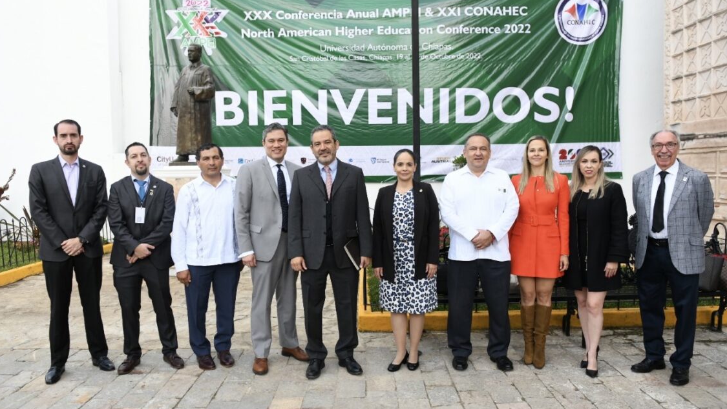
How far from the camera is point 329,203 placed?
4023 millimetres

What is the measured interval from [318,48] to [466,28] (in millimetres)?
2841

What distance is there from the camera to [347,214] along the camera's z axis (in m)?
4.02

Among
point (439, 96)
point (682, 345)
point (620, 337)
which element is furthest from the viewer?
point (439, 96)

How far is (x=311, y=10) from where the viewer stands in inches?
417

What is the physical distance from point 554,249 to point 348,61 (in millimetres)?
7454

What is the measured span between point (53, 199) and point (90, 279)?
2.13ft

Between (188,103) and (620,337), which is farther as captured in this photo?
(188,103)

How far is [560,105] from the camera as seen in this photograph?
10560mm

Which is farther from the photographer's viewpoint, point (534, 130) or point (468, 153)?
point (534, 130)

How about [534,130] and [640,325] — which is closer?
[640,325]

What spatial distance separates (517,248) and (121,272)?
3.00 meters

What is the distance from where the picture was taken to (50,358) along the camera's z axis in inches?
181

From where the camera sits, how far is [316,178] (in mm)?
4038

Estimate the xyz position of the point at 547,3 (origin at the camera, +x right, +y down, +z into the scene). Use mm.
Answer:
(3484, -3816, 10499)

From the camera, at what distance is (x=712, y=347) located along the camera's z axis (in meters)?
4.60

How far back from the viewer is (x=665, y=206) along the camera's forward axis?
155 inches

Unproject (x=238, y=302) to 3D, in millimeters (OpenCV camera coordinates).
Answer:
(-1465, 1146, 6479)

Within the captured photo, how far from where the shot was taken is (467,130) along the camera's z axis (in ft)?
35.0

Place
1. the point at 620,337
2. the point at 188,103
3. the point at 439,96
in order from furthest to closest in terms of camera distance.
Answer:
the point at 439,96 > the point at 188,103 > the point at 620,337

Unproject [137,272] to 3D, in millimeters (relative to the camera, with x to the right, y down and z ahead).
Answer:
(-1720, 522, 4205)

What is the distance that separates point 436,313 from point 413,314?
1.19 metres

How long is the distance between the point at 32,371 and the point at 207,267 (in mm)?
1592
